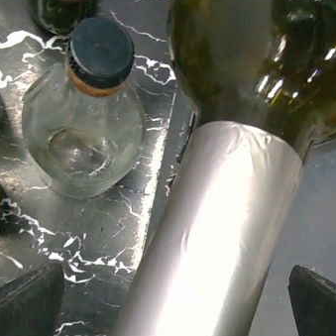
> Is the gripper going to be short of the black cap seen at column 101, row 50 even after moving 0.04 m in the direction it points? Answer yes or no.
Yes.
> Does the extended centerline of the gripper come within 0.03 m of the black cap seen at column 101, row 50? Answer yes or no.
No.
